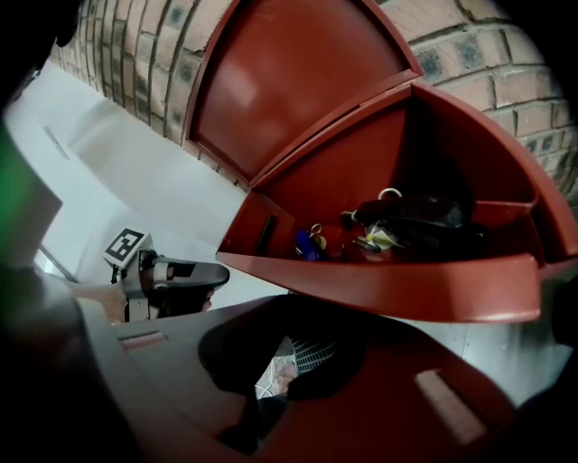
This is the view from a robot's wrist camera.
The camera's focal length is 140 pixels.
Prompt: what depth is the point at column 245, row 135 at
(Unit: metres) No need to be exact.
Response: 0.21 metres

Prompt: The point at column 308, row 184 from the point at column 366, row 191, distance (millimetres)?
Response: 108 millimetres

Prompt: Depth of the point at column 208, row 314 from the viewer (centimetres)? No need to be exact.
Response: 6 centimetres

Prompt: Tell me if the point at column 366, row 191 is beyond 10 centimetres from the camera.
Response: yes

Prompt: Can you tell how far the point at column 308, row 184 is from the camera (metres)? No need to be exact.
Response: 0.26 metres

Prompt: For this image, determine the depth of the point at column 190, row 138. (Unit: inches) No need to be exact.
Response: 9 inches

